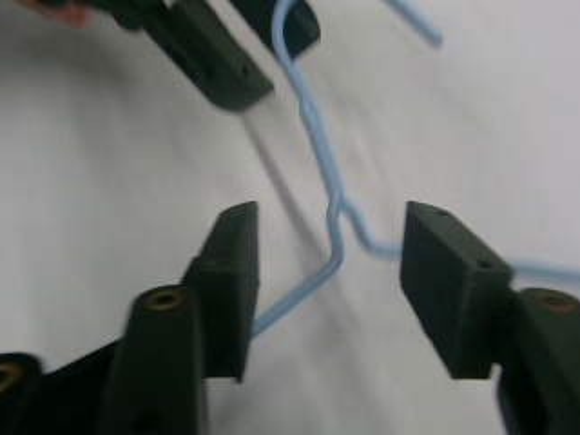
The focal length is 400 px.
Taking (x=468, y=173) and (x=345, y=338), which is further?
(x=468, y=173)

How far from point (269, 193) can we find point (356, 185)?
1.54 inches

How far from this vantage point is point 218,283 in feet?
0.243

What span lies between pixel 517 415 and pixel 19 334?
0.573 ft

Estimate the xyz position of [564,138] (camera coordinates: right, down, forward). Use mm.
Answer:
(128, -37, 181)

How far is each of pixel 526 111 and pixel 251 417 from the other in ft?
0.603

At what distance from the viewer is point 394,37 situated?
0.208m

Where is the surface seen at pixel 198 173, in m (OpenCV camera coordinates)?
(-0.042, -0.020, 0.182)

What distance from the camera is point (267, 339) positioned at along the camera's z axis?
15.4cm

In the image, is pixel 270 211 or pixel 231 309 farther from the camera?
pixel 270 211

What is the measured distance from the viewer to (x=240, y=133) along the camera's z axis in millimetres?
189

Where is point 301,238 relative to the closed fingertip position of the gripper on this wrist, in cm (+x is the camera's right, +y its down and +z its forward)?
(-0.5, 0.2, 5.6)

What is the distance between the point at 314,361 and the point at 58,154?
152 mm

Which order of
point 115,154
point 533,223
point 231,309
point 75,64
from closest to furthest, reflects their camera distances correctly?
1. point 231,309
2. point 533,223
3. point 115,154
4. point 75,64

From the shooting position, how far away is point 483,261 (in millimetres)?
75

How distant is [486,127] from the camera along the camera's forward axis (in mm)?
185

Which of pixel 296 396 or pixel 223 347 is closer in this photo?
pixel 223 347

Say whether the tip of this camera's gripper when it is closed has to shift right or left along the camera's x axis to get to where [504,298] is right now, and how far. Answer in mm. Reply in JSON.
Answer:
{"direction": "right", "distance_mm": 30}

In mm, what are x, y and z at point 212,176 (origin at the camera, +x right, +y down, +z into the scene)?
(-35, -19, 181)

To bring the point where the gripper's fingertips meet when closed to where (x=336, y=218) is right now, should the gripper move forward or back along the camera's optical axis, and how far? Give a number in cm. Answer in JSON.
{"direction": "forward", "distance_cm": 5.8}

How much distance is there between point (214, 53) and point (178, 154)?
73 mm

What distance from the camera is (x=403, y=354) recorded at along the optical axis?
0.150 metres

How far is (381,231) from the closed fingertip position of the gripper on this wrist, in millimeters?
63

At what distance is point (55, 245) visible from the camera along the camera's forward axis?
172mm

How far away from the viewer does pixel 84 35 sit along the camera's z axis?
8.49 inches

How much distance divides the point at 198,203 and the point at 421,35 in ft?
0.480

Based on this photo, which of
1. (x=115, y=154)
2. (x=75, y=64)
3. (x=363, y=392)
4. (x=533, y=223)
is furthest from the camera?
(x=75, y=64)
